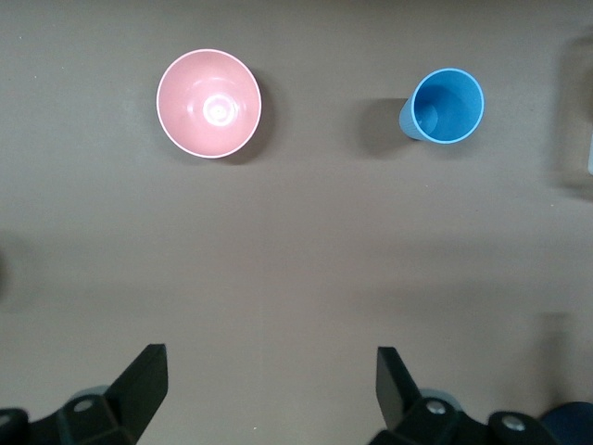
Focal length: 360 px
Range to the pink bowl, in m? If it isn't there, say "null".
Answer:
0.506
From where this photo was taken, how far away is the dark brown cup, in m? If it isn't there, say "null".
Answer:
null
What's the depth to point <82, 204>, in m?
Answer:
0.537
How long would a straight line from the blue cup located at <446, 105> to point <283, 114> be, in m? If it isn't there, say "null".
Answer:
0.222
